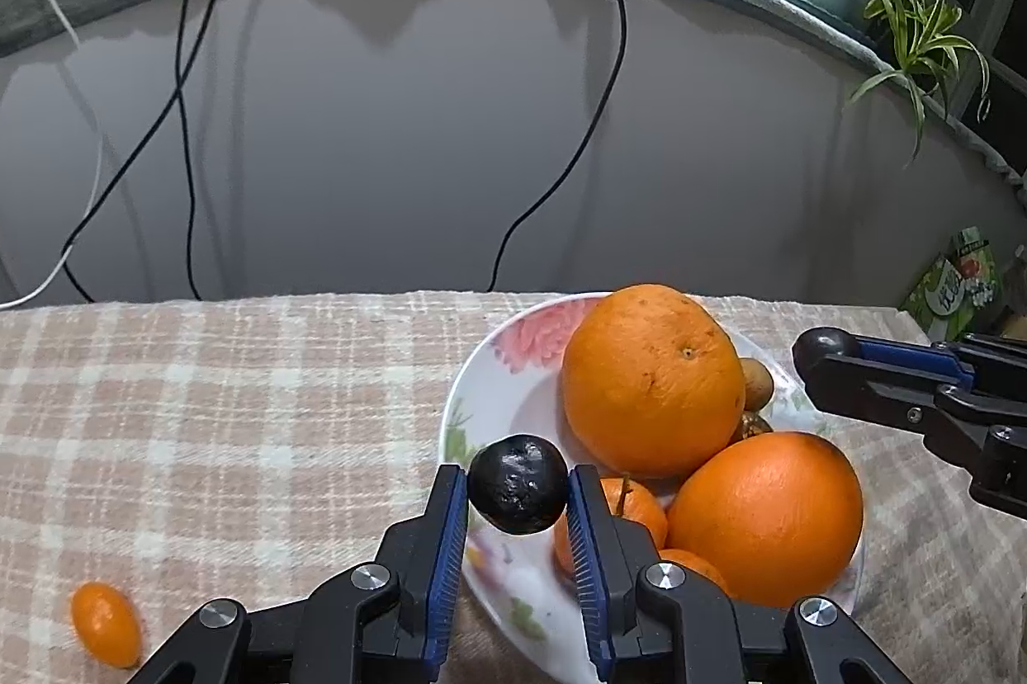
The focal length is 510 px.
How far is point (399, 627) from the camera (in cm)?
7.2
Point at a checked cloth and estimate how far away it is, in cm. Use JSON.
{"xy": [198, 421], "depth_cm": 17.0}
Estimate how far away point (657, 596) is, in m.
0.072
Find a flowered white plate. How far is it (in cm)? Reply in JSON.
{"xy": [495, 346], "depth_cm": 19.1}
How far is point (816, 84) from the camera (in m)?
0.353
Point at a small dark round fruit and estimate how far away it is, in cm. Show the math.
Pixel: (520, 495)
Edge pixels: (518, 434), (518, 535)
Size in pixels = 535 - 434 = 101 px
Physical size ≈ 2.4 cm
Distance from the camera = focal length × physical size / size in pixels = 510 × 2.4 / 101 = 12.1 cm
